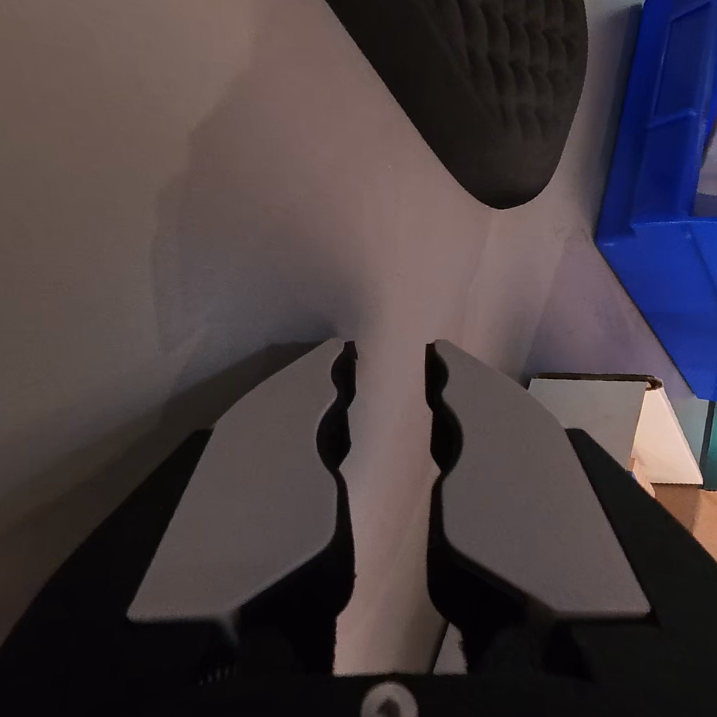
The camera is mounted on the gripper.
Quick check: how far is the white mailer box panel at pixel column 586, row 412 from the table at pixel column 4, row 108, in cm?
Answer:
Estimated: 20 cm.
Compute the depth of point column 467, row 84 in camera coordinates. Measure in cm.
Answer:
About 16 cm.
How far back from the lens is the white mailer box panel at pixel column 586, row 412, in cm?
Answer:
Roughly 19 cm from the viewpoint.
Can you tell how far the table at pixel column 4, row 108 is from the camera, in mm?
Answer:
It's about 96 mm away.
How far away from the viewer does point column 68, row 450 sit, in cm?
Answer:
Looks like 10 cm.
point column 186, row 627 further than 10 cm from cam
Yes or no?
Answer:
No.
